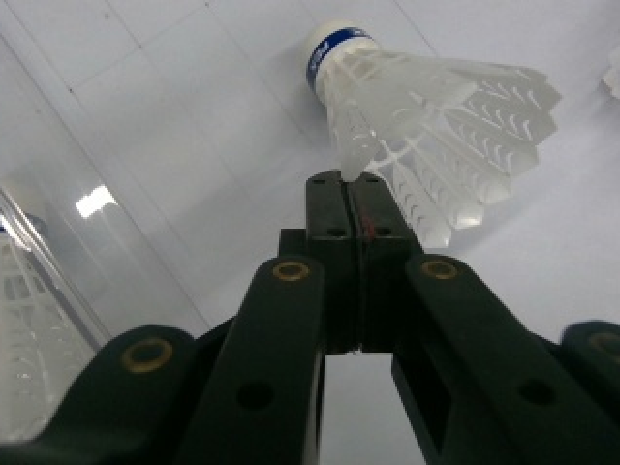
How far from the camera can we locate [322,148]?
158 millimetres

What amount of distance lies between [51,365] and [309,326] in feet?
0.246

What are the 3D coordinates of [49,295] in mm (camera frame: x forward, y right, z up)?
(119, -73, -18)

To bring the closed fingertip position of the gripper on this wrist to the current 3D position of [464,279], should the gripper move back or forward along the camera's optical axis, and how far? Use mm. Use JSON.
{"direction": "back", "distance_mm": 30}

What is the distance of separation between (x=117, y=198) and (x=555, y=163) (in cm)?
16.6

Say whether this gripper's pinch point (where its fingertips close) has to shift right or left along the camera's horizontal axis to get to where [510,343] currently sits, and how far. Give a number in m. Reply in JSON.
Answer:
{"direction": "right", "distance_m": 0.022}

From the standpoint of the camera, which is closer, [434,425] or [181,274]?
[434,425]

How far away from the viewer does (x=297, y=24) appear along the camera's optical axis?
16.1cm

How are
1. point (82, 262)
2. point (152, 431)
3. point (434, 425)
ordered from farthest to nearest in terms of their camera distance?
point (82, 262)
point (434, 425)
point (152, 431)

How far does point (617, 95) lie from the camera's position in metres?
0.155

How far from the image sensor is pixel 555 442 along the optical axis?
46mm

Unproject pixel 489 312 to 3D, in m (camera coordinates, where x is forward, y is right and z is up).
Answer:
(0.068, 0.029, -0.013)

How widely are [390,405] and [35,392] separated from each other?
0.109 meters

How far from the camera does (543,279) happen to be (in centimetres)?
15.7

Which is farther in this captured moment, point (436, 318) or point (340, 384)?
point (340, 384)

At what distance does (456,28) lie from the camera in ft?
0.536

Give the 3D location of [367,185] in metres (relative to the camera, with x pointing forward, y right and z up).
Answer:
(0.119, 0.016, 0.013)

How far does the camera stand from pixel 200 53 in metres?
0.159

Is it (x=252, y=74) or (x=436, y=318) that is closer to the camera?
(x=436, y=318)

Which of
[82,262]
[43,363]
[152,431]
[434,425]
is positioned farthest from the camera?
[82,262]

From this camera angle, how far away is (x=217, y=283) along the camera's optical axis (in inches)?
5.98

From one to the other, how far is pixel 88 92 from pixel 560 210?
184mm

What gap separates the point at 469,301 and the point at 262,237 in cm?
9.4

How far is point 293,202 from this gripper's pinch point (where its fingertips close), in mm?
50

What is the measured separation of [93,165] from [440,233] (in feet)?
0.411

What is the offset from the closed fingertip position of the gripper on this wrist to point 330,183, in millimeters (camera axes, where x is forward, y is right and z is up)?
(14, -2, 10)

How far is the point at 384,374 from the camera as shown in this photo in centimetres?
15.2
